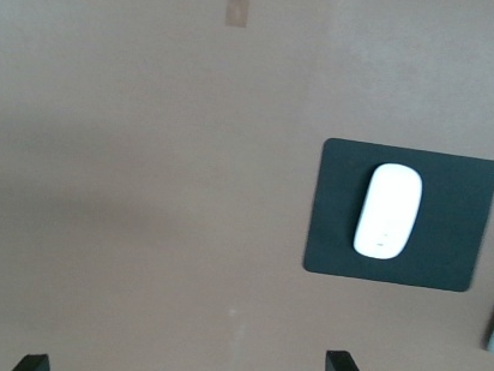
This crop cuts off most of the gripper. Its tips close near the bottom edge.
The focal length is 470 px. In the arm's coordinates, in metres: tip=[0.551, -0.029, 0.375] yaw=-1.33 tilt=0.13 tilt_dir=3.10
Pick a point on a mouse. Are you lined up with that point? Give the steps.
Mouse: pixel (392, 198)
Spot straight below the gripper: (222, 169)
Offset right in the picture ≈ 0.191 m
Offset up in the picture ≈ -0.032 m
Picture right, in the arm's axes = (cos(yaw), sin(yaw)) = (cos(-1.33), sin(-1.33)) = (0.238, -0.971)
Picture up, in the arm's axes = (-sin(yaw), cos(yaw)) = (0.971, 0.238)
Move = offset right × picture right + offset up × picture up = 0.191 × (0.238, -0.971) + (-0.032) × (0.971, 0.238) = (0.014, -0.193) m
New position = tip + move = (0.551, -0.029) + (0.014, -0.193) = (0.565, -0.222) m
Distance to move = √(0.014² + (-0.193)²) = 0.194 m
Lined up (within 0.02 m)? 0.194 ≥ 0.02, so no
